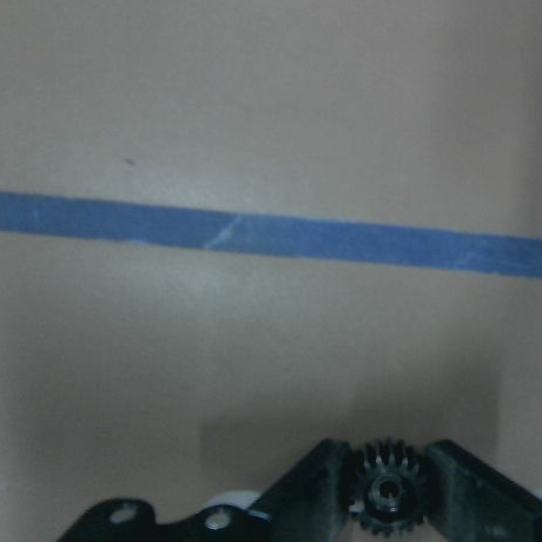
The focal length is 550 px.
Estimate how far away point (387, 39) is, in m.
0.13
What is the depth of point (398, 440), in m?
0.14
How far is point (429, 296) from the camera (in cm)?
14.0
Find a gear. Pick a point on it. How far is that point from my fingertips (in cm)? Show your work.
Where the fingertips would meet: pixel (383, 457), depth: about 16.0 cm
Gear: pixel (389, 489), depth: about 13.8 cm
Forward = object depth - fingertip depth = 13.8 - 16.0 = -2.2 cm
Right of the fingertips: about 0.0 cm
Down from the fingertips: about 0.0 cm
Distance = sqrt(forward^2 + right^2 + down^2) = sqrt((-2.2)^2 + 0.0^2 + 0.0^2) = 2.2 cm
